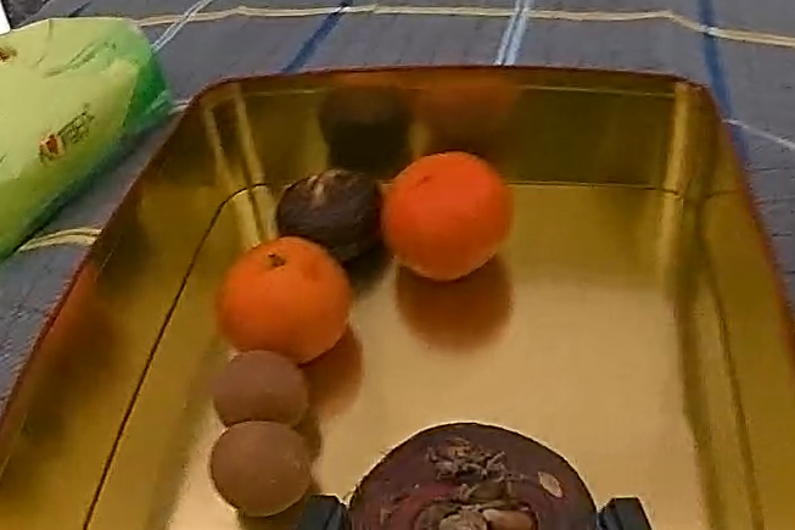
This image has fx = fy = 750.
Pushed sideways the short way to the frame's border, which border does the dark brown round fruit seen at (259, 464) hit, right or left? Left
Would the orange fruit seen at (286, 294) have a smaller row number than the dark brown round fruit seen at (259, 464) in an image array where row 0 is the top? Yes
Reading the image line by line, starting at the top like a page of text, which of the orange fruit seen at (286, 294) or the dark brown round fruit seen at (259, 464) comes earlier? The orange fruit
